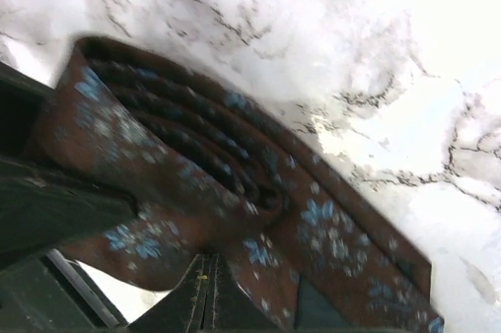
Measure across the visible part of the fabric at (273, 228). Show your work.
Real span ≈ 15.4 cm
Opposite edges: (38, 121), (428, 299)
Span in the image = sqrt((428 - 38)^2 + (299 - 121)^2) = 429 px
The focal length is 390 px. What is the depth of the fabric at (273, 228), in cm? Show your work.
Depth = focal length * real span / span in the image = 390 * 15.4 / 429 = 14.0 cm
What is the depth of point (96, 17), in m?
0.196
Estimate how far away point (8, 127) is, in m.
0.140
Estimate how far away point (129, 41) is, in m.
0.190
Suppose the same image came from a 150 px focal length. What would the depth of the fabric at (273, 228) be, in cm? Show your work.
Depth = focal length * real span / span in the image = 150 * 15.4 / 429 = 5.4 cm
